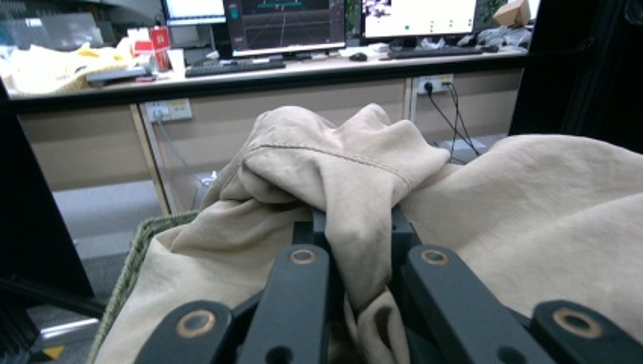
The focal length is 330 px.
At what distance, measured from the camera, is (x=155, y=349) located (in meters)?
0.051

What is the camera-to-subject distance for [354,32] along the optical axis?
1.596 metres

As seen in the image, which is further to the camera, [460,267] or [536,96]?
[536,96]

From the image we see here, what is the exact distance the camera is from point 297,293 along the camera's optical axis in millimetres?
62

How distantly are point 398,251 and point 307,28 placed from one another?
1683 millimetres

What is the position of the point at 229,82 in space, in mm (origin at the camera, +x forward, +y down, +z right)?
(964, -293, -270)

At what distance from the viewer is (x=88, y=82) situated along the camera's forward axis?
1524 millimetres

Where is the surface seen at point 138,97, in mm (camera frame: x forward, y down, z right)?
(969, -250, -542)

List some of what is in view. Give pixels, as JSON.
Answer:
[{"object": "garment", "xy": [360, 228]}]

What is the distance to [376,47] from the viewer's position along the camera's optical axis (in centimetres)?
155.9

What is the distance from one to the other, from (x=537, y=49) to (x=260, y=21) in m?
1.188

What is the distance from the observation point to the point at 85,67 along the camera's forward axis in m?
1.591

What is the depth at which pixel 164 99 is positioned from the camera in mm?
966

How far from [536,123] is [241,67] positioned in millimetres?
1227

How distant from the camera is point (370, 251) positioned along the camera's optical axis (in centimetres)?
8.2

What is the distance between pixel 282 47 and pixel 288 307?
5.683 feet

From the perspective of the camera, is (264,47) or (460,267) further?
(264,47)

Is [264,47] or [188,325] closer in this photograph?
[188,325]
